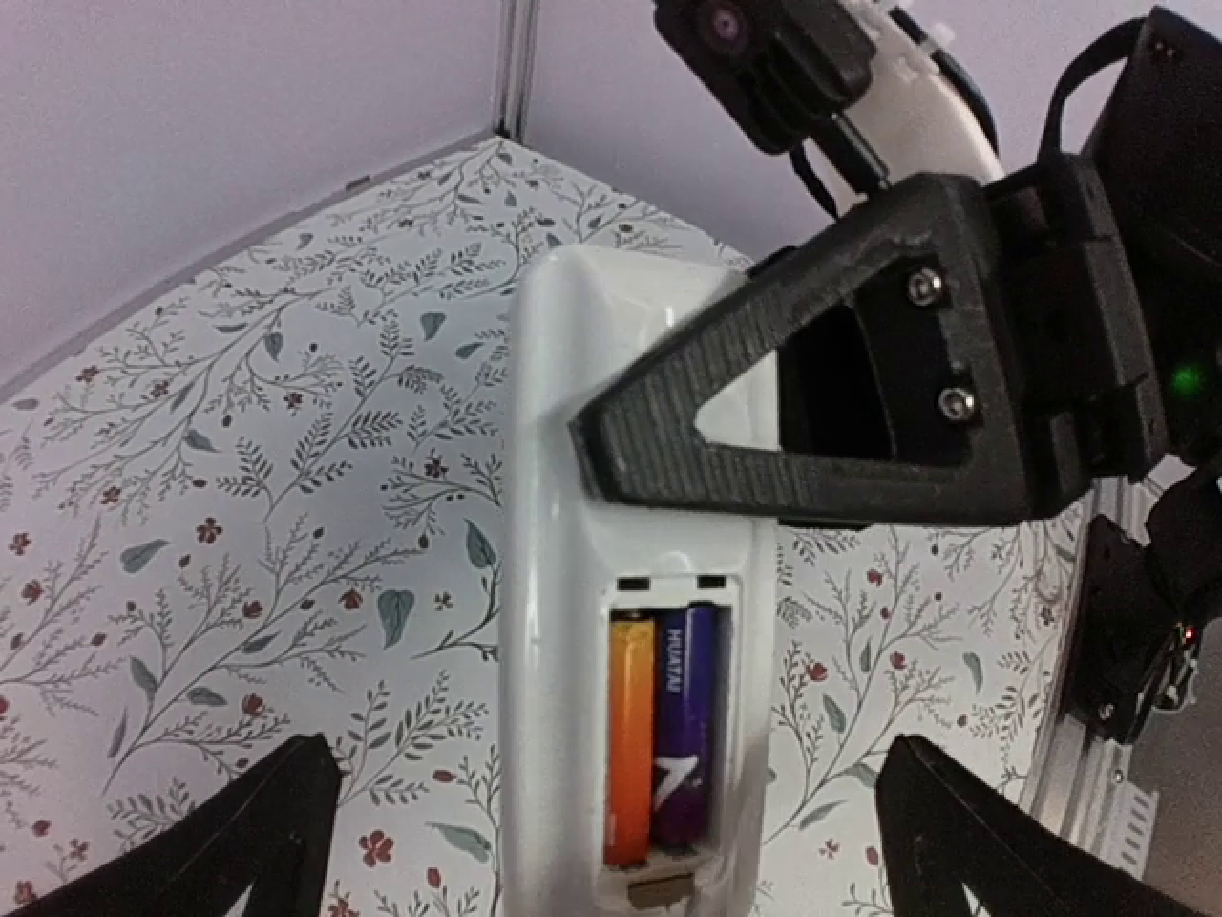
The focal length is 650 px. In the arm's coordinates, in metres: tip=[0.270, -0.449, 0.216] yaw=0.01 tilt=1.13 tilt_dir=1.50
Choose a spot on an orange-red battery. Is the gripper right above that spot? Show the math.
Orange-red battery: pixel (631, 734)
Where the gripper would land: (607, 785)
Gap right in the picture ≈ 0.003 m
Gap up in the picture ≈ 0.007 m
Picture right, in the arm's axes = (cos(yaw), sin(yaw)) = (cos(0.01), sin(0.01)) = (1.000, 0.010)
Picture up, in the arm's axes = (-sin(yaw), cos(yaw)) = (-0.010, 1.000)
Move = gap right × picture right + gap up × picture up = 0.003 × (1.000, 0.010) + 0.007 × (-0.010, 1.000) = (0.003, 0.007) m
Target = tip + move = (0.270, -0.449) + (0.003, 0.007) = (0.273, -0.442) m
Distance to move = √(0.003² + 0.007²) = 0.008 m
Lined up (within 0.02 m)? 0.008 < 0.02, so yes
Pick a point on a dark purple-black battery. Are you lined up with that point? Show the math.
Dark purple-black battery: pixel (688, 726)
Where the gripper would land: (607, 785)
Gap right in the picture ≈ 0.012 m
Gap up in the picture ≈ 0.009 m
Picture right, in the arm's axes = (cos(yaw), sin(yaw)) = (cos(0.01), sin(0.01)) = (1.000, 0.010)
Picture up, in the arm's axes = (-sin(yaw), cos(yaw)) = (-0.010, 1.000)
Move = gap right × picture right + gap up × picture up = 0.012 × (1.000, 0.010) + 0.009 × (-0.010, 1.000) = (0.012, 0.009) m
Target = tip + move = (0.270, -0.449) + (0.012, 0.009) = (0.282, -0.440) m
Distance to move = √(0.012² + 0.009²) = 0.015 m
Lined up (within 0.02 m)? 0.015 < 0.02, so yes
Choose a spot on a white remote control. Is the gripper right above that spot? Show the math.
White remote control: pixel (575, 480)
Where the gripper would land: (607, 785)
Gap right in the picture ≈ -0.009 m
Gap up in the picture ≈ 0.039 m
Picture right, in the arm's axes = (cos(yaw), sin(yaw)) = (cos(0.01), sin(0.01)) = (1.000, 0.010)
Picture up, in the arm's axes = (-sin(yaw), cos(yaw)) = (-0.010, 1.000)
Move = gap right × picture right + gap up × picture up = -0.009 × (1.000, 0.010) + 0.039 × (-0.010, 1.000) = (-0.009, 0.039) m
Target = tip + move = (0.270, -0.449) + (-0.009, 0.039) = (0.261, -0.410) m
Distance to move = √((-0.009)² + 0.039²) = 0.040 m
Lined up (within 0.02 m)? 0.040 ≥ 0.02, so no
